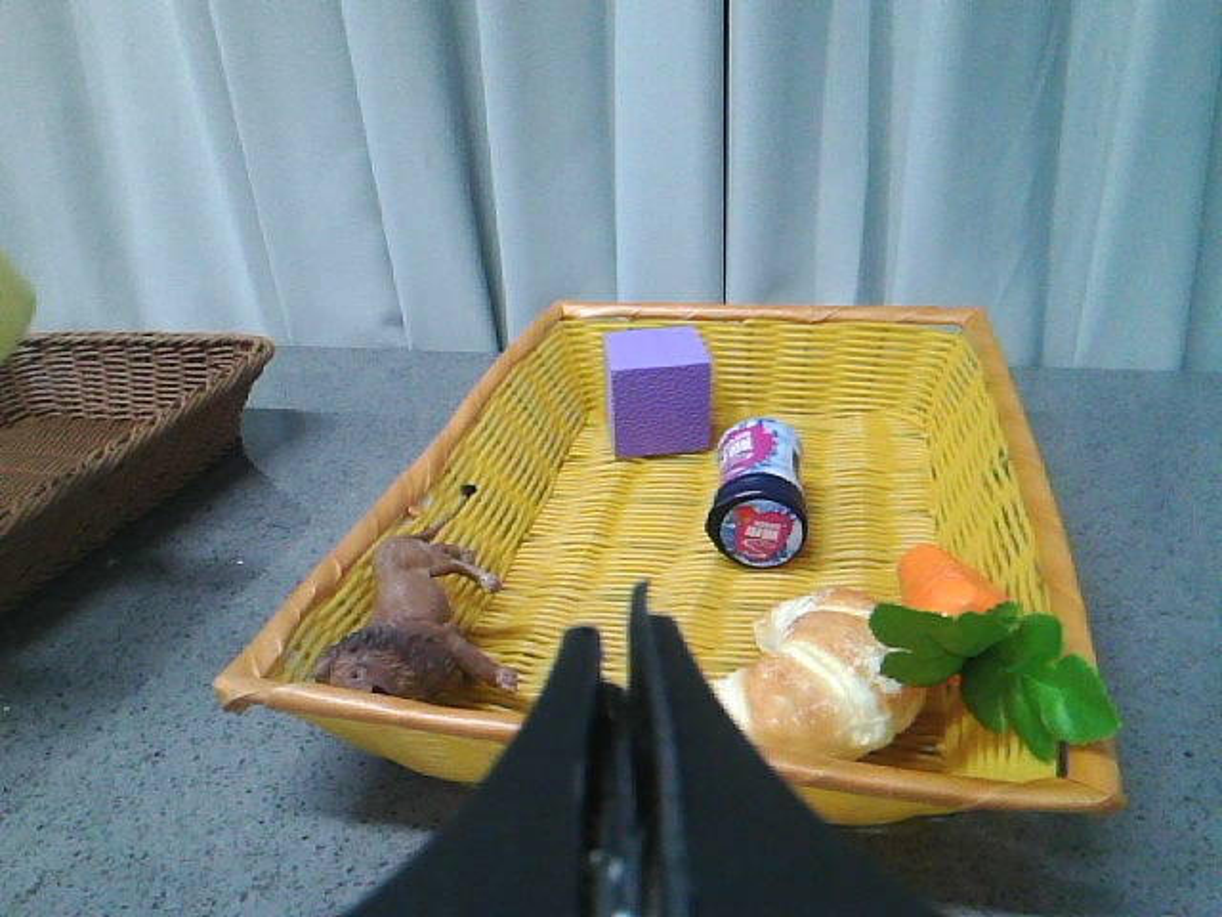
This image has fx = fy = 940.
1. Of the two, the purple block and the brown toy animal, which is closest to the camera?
The brown toy animal
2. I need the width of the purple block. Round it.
6 cm
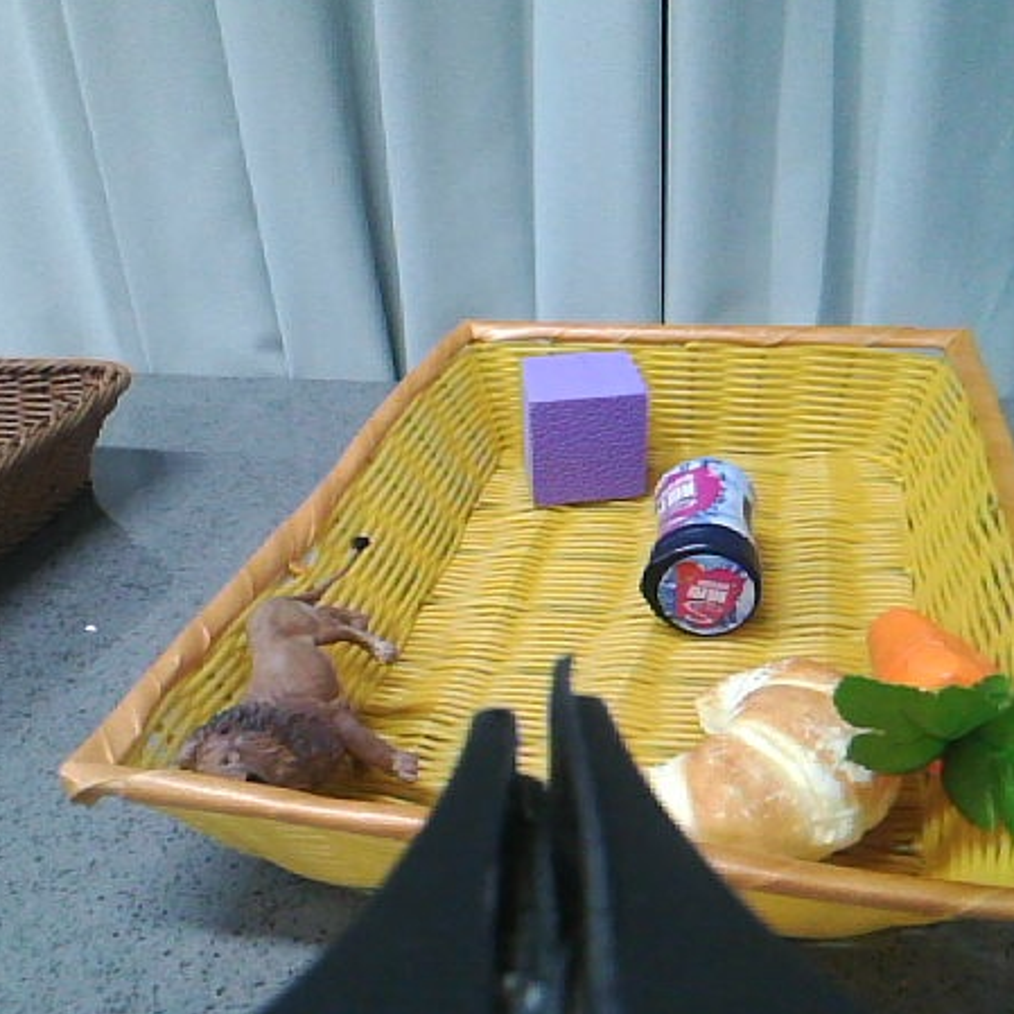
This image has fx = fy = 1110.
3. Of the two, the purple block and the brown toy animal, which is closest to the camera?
The brown toy animal
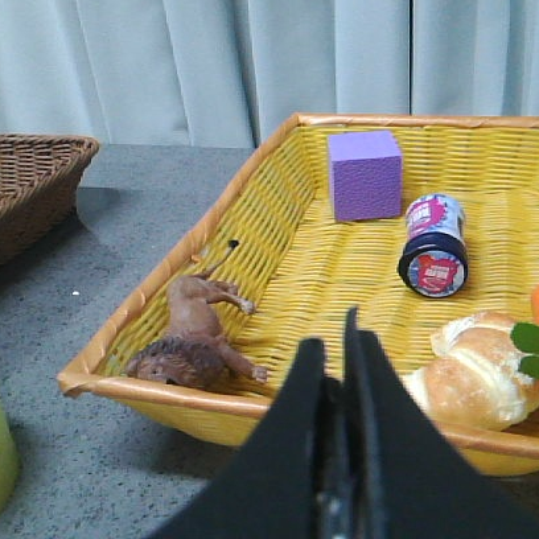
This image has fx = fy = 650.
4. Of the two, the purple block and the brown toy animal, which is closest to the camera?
The brown toy animal
